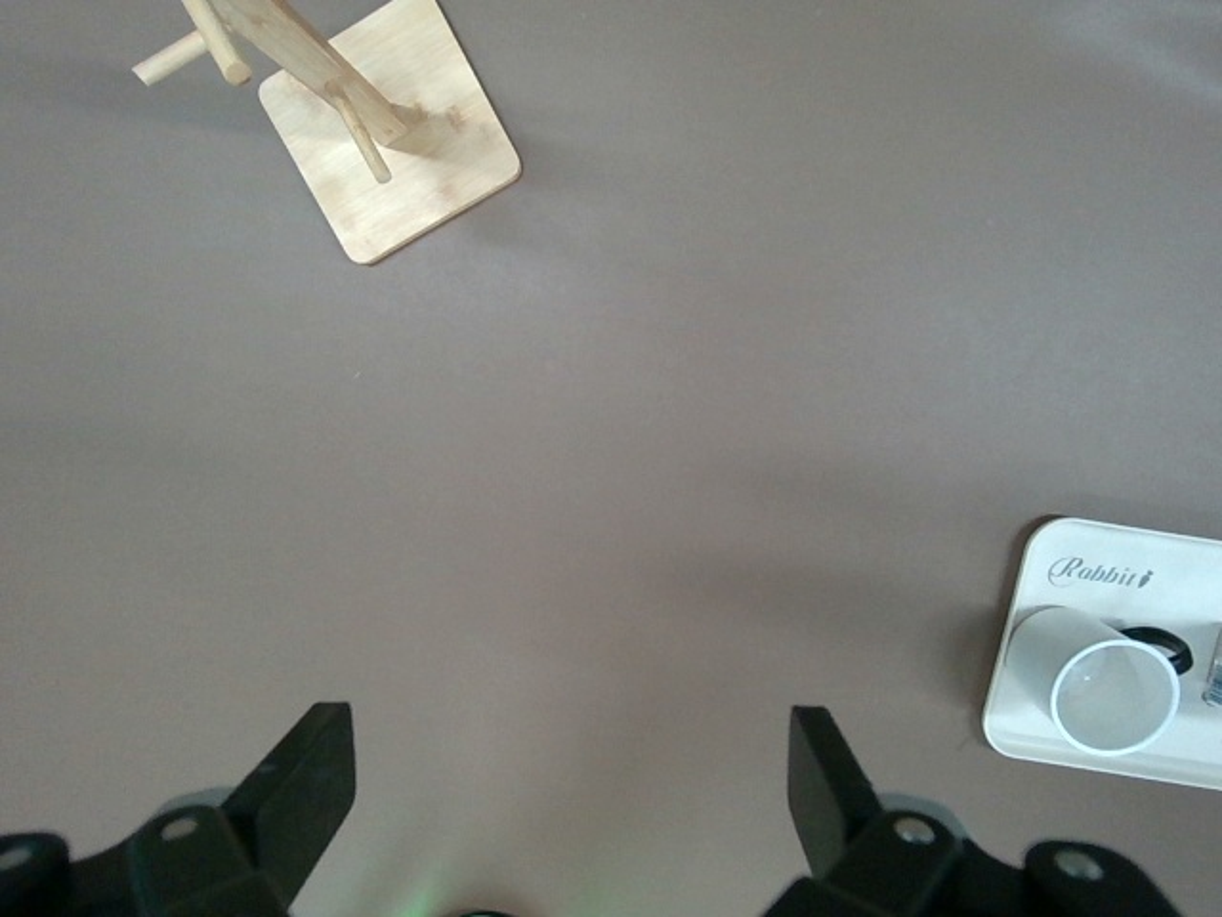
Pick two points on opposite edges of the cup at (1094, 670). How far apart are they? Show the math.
Actual size ≈ 9.0 cm
Edge pixels: (1063, 735), (1114, 630)
Size in the image = √((1114 - 1063)² + (735 - 630)²) = 117 px
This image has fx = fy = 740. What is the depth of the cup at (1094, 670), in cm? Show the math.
Depth = focal length × actual size / size in the image = 740 × 9.0 / 117 = 56.9 cm
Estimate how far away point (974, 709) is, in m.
0.66
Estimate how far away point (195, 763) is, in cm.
69.0
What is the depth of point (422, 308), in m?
0.62
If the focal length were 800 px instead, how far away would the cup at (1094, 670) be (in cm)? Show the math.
Depth = focal length × actual size / size in the image = 800 × 9.0 / 117 = 61.5 cm
